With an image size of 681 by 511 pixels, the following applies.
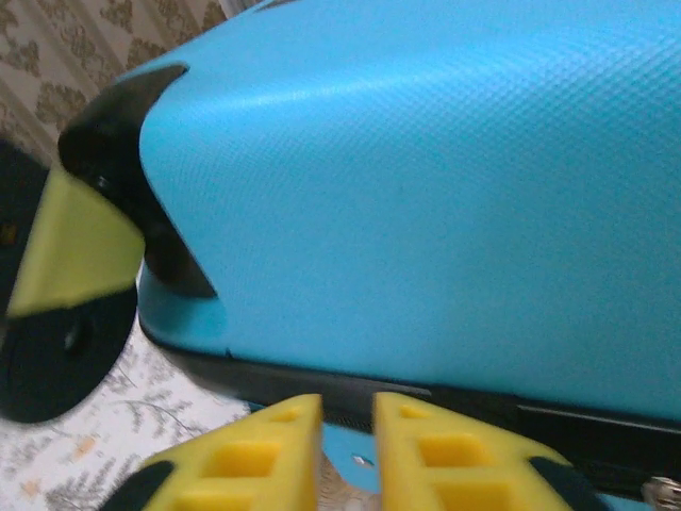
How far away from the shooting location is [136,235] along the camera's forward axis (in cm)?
12.4

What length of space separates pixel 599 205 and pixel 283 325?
0.082 m

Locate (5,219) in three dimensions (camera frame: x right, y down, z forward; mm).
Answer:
(-76, -8, 93)

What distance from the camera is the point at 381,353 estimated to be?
11.0 centimetres

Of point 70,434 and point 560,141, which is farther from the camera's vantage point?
point 70,434

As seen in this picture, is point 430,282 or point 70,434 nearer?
point 430,282

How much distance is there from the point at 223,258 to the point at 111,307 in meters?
0.043

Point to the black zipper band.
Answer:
(426,394)

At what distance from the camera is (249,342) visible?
129 millimetres

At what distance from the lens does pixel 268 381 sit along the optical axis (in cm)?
13.1

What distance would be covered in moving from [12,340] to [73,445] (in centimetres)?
29.8

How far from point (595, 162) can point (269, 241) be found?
2.62 inches

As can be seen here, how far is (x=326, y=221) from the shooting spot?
8.8 centimetres

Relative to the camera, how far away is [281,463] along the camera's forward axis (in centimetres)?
6.4

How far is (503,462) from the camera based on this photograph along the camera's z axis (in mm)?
63

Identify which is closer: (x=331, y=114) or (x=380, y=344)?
(x=331, y=114)

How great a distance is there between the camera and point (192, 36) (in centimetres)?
66.4

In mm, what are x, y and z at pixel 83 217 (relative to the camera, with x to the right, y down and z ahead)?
(-66, -10, 105)

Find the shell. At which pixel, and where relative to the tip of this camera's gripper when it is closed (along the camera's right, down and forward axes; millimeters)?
(426, 192), offset (14, -47, -17)

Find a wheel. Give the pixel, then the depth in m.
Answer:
[53, 362], 0.109 m
